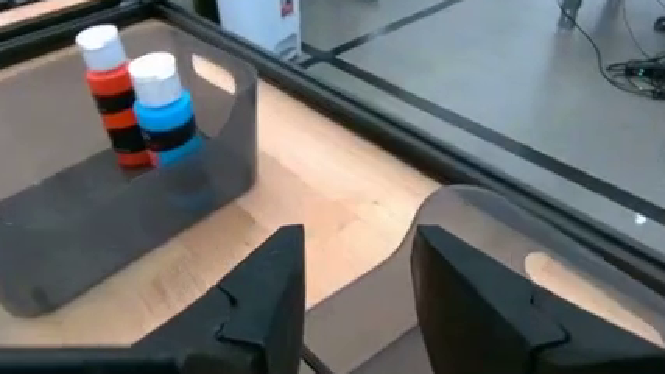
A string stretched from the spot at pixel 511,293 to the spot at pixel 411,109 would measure 190 cm.
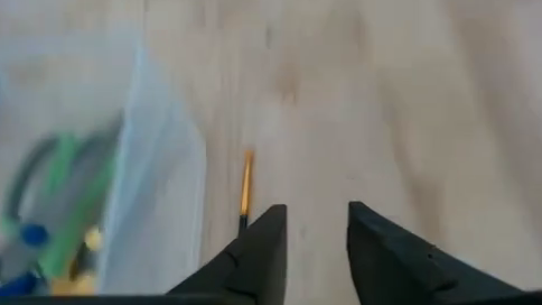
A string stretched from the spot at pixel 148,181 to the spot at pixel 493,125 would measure 19 cm.
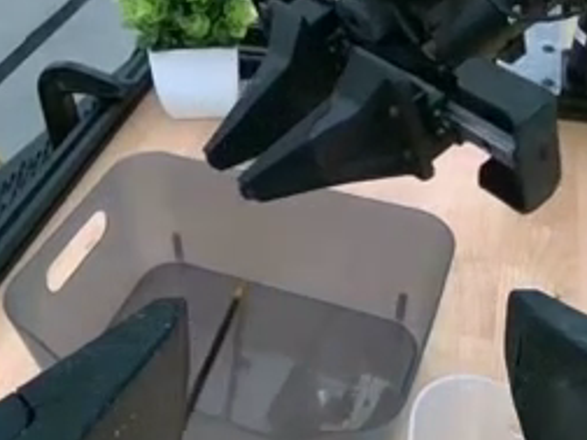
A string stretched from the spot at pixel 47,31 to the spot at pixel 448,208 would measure 227 cm.
